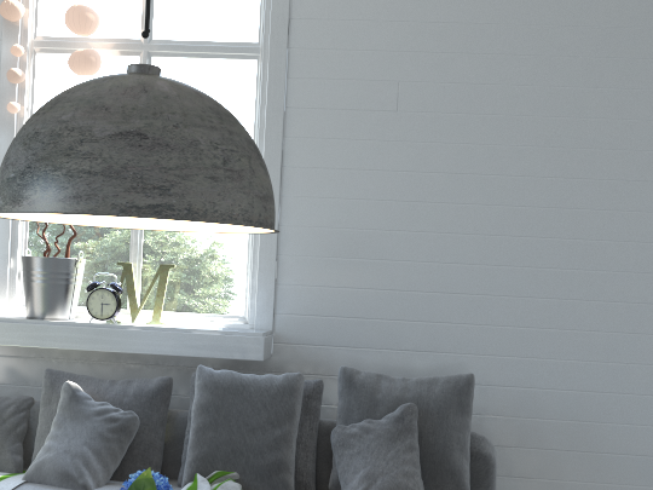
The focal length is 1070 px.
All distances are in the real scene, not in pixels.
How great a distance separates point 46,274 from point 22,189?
3.31 m

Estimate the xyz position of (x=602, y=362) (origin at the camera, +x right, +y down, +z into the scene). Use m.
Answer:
(1.35, 0.58, 5.25)

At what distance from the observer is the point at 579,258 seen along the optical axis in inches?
208

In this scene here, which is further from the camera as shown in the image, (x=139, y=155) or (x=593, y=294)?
(x=593, y=294)

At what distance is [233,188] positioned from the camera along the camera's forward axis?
206 cm

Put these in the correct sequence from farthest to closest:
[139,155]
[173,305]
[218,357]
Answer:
[173,305], [218,357], [139,155]

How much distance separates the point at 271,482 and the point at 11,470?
48.6 inches

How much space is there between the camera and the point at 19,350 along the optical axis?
5488mm

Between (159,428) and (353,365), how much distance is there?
1.03 meters

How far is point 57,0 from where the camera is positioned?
18.4 feet

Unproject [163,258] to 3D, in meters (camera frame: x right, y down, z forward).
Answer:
(-0.84, 0.07, 5.51)

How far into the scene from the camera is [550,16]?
5.33 meters

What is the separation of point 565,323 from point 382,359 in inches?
35.9

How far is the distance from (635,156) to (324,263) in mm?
1600

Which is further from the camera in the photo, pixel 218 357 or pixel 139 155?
pixel 218 357

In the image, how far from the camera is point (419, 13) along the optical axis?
17.7ft

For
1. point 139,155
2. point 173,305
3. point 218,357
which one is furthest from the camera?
point 173,305

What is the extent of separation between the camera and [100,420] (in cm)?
477

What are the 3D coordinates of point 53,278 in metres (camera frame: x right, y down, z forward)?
(-1.34, 0.17, 5.23)

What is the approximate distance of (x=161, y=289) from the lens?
5342mm

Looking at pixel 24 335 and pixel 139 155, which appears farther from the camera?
pixel 24 335

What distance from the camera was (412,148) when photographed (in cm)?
536

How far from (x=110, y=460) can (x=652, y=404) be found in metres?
2.60
